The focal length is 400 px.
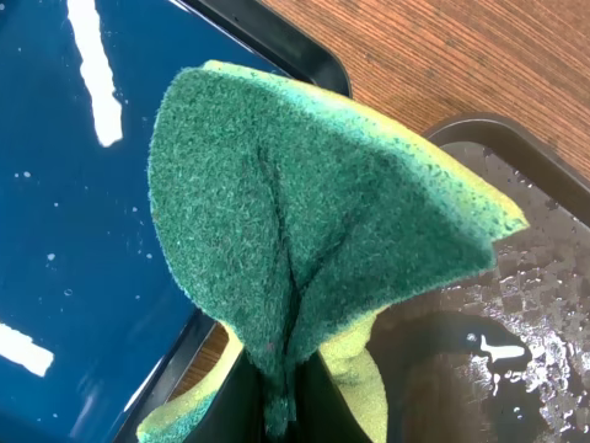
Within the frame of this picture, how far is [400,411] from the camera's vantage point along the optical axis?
0.803 feet

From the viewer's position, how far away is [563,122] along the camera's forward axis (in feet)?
0.79

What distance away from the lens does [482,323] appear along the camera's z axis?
0.808ft

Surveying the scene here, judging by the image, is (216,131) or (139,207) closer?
(216,131)

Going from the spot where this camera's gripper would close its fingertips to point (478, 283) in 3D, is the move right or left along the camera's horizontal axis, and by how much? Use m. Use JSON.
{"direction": "right", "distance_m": 0.114}

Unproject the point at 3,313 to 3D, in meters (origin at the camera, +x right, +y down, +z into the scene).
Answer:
(-0.155, 0.049, 0.205)

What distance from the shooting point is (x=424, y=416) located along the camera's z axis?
24.8cm

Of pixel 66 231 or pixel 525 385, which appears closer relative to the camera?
pixel 66 231

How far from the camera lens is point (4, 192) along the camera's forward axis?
0.650ft

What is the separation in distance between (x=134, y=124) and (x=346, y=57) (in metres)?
0.12

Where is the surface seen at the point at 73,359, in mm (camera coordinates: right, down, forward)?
(-122, 76, 214)

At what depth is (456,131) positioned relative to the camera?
22.1 centimetres

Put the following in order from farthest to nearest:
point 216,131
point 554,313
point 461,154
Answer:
1. point 554,313
2. point 461,154
3. point 216,131

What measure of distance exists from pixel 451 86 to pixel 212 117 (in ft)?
0.62

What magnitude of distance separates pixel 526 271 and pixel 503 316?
0.103 ft

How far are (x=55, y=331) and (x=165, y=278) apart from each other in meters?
0.07

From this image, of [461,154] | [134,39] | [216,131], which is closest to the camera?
[216,131]

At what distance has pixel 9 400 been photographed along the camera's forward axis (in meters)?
0.21

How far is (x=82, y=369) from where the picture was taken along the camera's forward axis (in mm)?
215

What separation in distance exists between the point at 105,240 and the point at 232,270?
155 millimetres

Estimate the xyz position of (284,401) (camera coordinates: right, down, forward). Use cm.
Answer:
(-0.2, 3.6, 7.9)

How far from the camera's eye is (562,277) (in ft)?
0.82

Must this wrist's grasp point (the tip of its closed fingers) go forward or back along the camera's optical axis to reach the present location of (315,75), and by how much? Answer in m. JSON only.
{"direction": "forward", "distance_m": 0.097}

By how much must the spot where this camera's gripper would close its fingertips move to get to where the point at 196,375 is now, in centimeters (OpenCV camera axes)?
(-5.3, 5.5, 13.2)

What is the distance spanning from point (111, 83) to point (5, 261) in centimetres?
10.8

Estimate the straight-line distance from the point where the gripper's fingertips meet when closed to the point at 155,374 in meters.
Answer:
0.15

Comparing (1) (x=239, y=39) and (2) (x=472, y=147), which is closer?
(1) (x=239, y=39)
